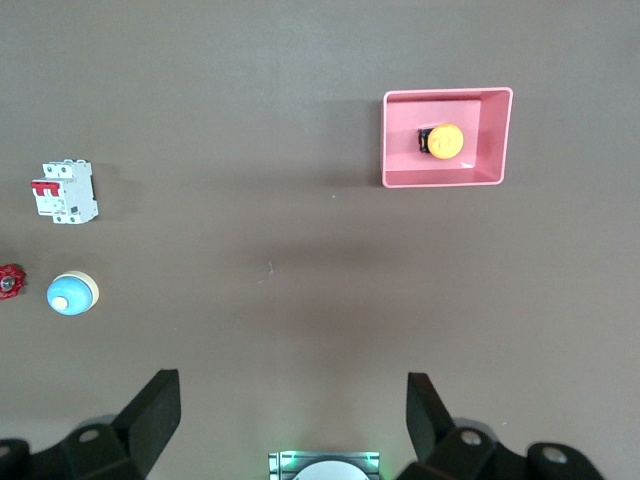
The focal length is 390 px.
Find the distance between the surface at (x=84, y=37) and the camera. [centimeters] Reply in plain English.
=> The depth is 47.0 centimeters.
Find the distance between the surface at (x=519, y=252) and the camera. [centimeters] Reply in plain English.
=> The depth is 56.3 centimeters.
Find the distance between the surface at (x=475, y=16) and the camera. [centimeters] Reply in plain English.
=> The depth is 46.5 centimeters.
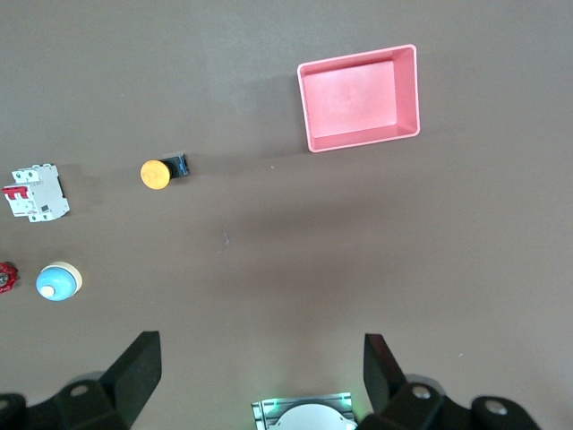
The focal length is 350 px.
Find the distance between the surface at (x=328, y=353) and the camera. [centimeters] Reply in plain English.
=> The depth is 64.4 centimeters.
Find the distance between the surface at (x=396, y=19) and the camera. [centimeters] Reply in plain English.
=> The depth is 46.1 centimeters.
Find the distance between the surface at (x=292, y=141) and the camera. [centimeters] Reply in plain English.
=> The depth is 51.5 centimeters.
